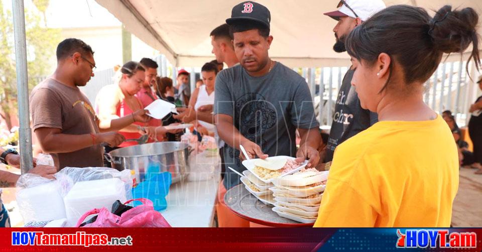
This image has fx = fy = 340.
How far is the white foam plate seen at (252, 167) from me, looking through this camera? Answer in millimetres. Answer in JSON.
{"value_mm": 1286}
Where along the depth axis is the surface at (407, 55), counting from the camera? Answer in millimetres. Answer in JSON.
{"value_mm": 770}
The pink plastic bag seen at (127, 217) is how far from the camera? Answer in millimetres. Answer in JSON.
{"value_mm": 1009}
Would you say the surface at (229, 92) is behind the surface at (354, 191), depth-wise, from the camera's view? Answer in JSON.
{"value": true}
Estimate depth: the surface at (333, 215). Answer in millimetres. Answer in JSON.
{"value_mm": 782}
